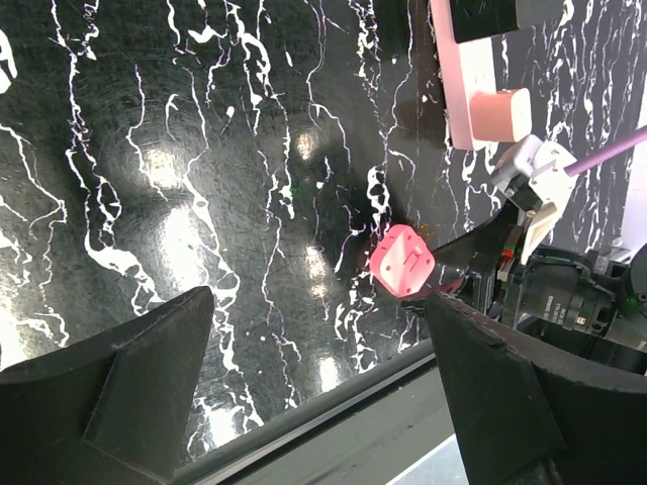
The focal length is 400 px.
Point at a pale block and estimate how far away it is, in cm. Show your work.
Position in the image: (501, 114)
Opposite edges: (498, 92), (501, 141)
Apparent size = √((501 - 498)² + (141 - 92)²) = 49 px
Real size ≈ 4.2 cm
Distance = focal length · real size / apparent size = 400 · 4.2 / 49 = 34.3 cm
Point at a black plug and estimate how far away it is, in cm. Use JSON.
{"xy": [485, 15], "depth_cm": 29.6}
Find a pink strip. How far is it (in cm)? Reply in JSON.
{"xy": [459, 91], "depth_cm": 35.8}
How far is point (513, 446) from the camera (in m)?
0.083
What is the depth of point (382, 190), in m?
0.359
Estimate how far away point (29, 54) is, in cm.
20.2
